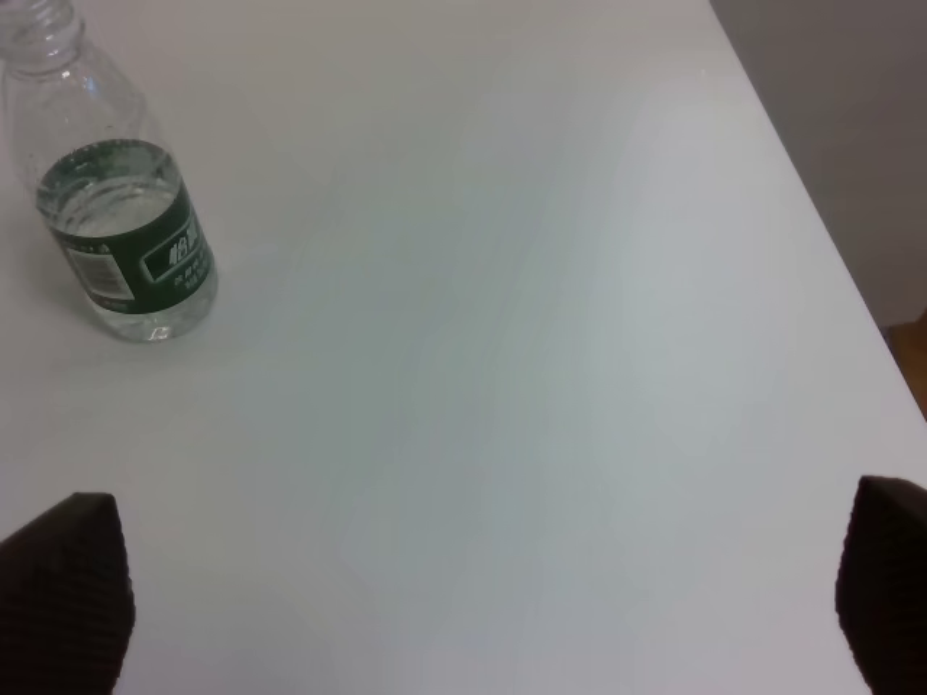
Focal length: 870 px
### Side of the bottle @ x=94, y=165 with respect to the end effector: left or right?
Left

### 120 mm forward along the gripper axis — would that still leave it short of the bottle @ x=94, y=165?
Yes

